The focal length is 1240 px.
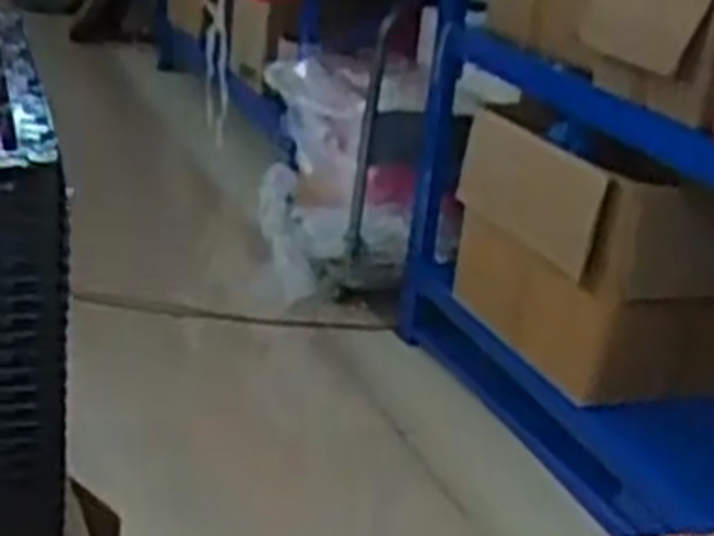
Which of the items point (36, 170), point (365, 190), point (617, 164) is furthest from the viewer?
point (365, 190)

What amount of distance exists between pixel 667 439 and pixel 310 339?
2.945 feet

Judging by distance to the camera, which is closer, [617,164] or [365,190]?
[617,164]

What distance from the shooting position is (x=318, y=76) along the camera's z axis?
8.942 feet

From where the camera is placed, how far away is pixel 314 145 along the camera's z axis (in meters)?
2.847

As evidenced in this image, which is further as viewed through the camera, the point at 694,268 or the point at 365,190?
the point at 365,190

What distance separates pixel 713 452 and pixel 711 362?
0.158 meters

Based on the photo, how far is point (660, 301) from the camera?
183.5 cm

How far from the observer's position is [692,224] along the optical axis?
5.939ft

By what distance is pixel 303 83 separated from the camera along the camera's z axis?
9.010 ft

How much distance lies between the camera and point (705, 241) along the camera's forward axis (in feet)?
5.948

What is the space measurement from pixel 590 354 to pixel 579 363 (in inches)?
0.90

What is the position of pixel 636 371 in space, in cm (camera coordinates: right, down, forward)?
(42.6, 15.8, 187.2)

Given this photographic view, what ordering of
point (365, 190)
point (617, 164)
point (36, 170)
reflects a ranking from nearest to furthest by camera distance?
point (36, 170), point (617, 164), point (365, 190)

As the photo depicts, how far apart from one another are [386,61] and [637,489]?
1024 millimetres

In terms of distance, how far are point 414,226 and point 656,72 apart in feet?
2.961

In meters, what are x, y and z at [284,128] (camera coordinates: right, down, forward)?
(-0.162, -0.314, 2.823)

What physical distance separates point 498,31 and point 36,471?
71.15 inches

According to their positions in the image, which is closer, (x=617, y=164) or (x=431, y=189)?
(x=617, y=164)

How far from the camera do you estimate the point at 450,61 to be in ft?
7.511

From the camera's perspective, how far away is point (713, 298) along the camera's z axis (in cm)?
183.7

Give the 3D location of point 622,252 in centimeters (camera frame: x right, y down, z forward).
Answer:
(39.3, -2.2, 182.3)

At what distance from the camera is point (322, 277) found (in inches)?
102.53
